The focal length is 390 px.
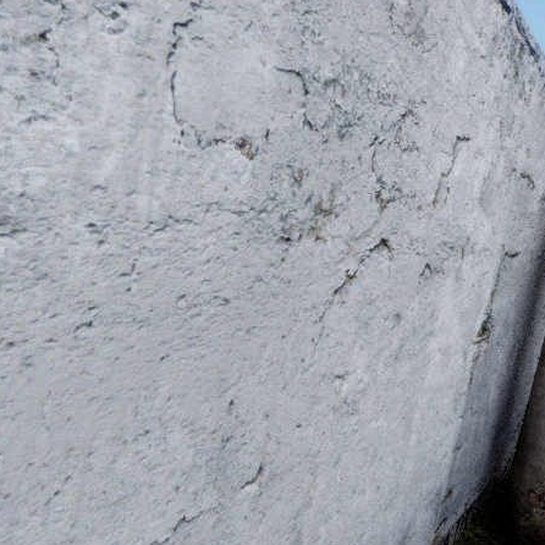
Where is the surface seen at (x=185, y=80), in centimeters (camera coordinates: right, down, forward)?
(-39, -87, 168)

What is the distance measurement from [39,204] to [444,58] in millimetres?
3373

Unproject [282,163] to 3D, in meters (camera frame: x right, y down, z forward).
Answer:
(0.06, -0.65, 2.23)

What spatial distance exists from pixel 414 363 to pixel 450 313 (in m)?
0.88

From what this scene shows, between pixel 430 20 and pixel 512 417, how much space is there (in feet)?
29.0

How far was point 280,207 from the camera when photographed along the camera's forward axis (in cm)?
231

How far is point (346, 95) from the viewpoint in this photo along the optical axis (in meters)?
2.47

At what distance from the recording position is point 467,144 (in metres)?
3.99

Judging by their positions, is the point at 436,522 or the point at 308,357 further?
the point at 436,522

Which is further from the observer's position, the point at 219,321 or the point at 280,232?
the point at 280,232

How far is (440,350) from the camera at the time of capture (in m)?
4.79

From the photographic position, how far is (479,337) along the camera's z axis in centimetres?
583

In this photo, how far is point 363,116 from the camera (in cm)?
265

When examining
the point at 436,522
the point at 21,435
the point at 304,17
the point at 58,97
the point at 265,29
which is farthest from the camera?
the point at 436,522

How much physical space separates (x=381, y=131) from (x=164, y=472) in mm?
2626

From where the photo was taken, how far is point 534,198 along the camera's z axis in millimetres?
6320

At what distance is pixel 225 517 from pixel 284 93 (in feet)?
8.70

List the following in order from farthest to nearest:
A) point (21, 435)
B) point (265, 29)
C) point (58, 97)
1. point (265, 29)
2. point (21, 435)
3. point (58, 97)

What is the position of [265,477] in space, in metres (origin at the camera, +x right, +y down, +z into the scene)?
(-0.05, 1.41, 2.88)

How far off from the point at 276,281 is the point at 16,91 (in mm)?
1621

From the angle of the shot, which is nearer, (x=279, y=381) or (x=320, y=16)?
(x=320, y=16)

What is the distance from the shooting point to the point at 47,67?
1.32 meters

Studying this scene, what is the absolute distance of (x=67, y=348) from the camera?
165cm
